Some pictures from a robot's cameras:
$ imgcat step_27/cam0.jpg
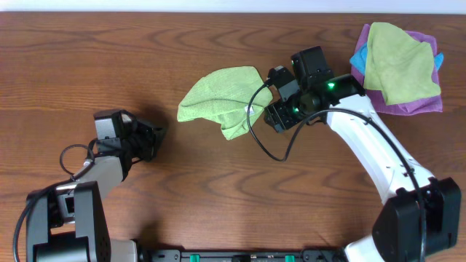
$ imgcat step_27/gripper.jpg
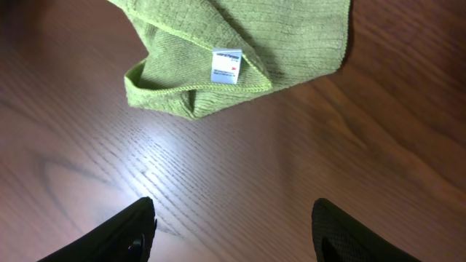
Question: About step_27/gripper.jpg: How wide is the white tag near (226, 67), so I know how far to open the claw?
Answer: Around 2.3 cm.

